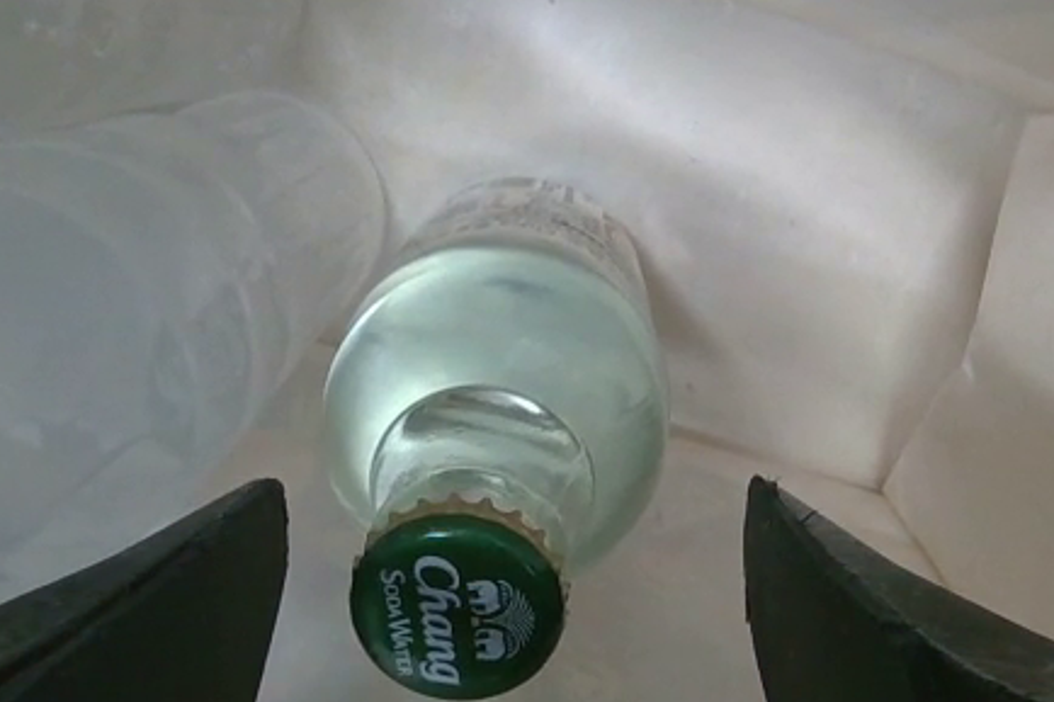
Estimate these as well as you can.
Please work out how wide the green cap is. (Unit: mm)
Roughly 27 mm
